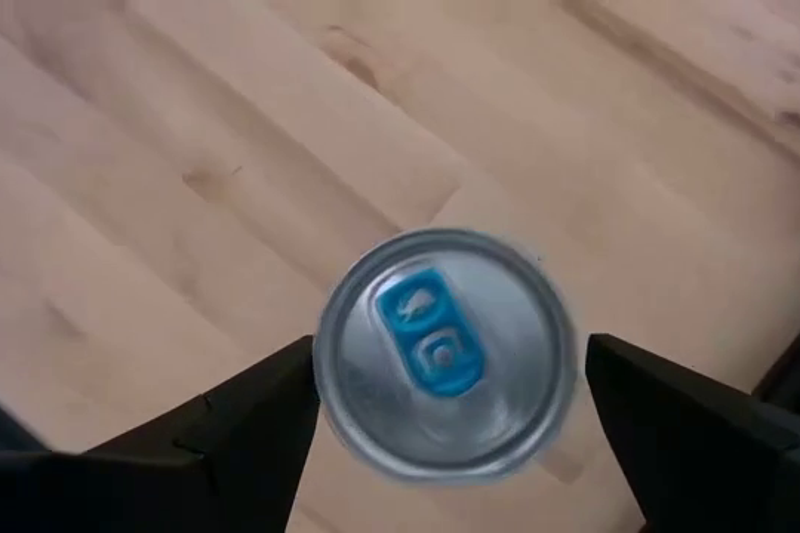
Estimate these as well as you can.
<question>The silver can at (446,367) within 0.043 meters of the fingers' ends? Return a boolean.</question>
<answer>True</answer>
